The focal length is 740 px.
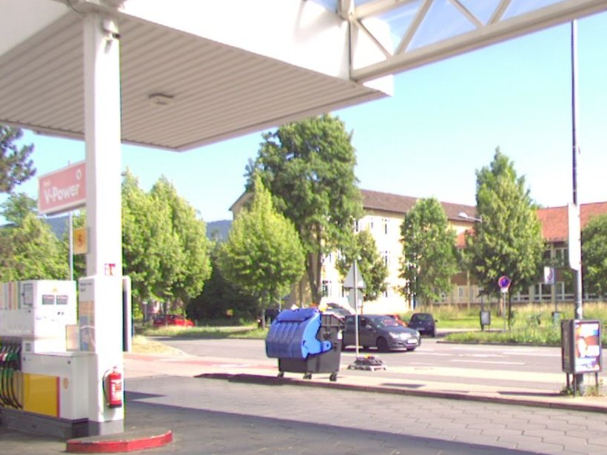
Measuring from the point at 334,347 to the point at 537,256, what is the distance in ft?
89.6

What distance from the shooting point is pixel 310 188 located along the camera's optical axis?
7040 cm

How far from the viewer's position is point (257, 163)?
240ft

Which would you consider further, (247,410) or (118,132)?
(247,410)

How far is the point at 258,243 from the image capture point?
143 ft

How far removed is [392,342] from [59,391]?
66.9ft

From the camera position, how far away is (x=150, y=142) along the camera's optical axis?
1621cm

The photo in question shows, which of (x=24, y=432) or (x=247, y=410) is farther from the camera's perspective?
(x=247, y=410)

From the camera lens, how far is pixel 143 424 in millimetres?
10887

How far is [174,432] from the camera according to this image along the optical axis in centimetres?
1010

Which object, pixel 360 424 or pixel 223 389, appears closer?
pixel 360 424

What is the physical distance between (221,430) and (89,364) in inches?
76.8

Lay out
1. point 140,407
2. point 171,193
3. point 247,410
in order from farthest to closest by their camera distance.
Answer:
point 171,193 → point 140,407 → point 247,410

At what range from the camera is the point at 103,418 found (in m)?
9.00

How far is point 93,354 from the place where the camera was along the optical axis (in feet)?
29.6

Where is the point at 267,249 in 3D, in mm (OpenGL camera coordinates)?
(-1853, -1231, -42376)

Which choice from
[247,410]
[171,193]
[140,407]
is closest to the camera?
[247,410]

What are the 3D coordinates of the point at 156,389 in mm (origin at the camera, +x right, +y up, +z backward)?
(-3003, -3311, -16100)

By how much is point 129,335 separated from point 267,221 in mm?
34708

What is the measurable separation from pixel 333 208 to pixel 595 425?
63.8m

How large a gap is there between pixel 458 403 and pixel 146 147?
8678 millimetres

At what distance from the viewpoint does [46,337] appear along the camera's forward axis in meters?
10.3

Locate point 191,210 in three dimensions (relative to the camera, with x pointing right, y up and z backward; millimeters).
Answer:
(-7233, 1005, -52431)
